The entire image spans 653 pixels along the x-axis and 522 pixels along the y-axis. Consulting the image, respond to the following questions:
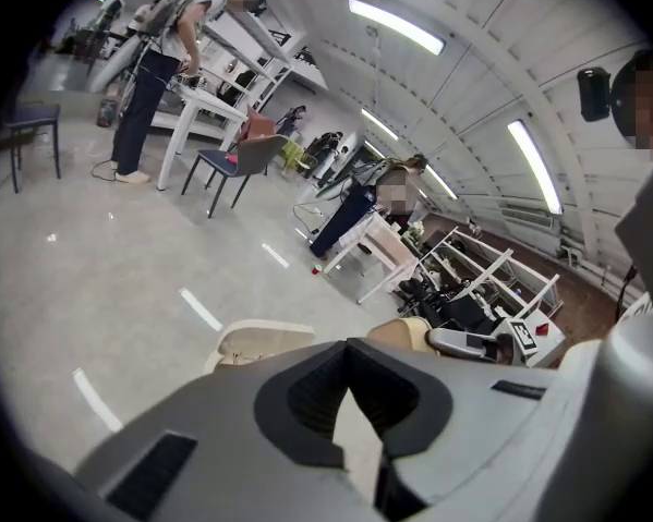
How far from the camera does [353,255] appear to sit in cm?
265.7

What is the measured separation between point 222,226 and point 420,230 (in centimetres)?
200.5

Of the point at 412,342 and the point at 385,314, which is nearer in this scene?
the point at 412,342

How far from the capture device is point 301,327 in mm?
296

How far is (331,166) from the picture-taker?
4.36m

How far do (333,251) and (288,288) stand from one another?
1.13 metres

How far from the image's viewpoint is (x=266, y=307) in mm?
971

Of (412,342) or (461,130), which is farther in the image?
(461,130)

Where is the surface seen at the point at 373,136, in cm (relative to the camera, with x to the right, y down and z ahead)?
(133.9, -373.5, 409.5)

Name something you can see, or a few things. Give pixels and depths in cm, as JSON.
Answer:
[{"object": "container", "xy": [402, 334], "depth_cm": 20.0}, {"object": "bin", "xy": [261, 342], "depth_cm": 30.9}]

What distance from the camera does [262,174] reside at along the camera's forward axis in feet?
8.38

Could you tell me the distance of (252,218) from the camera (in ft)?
5.00

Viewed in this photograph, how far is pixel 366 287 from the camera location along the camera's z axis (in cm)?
211.3

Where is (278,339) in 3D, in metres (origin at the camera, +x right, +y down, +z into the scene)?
(-0.097, 0.156, 0.306)

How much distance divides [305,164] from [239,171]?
2.91m

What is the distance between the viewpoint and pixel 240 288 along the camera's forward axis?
94.2cm

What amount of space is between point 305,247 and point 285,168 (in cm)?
267.8

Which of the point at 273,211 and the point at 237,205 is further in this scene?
the point at 273,211
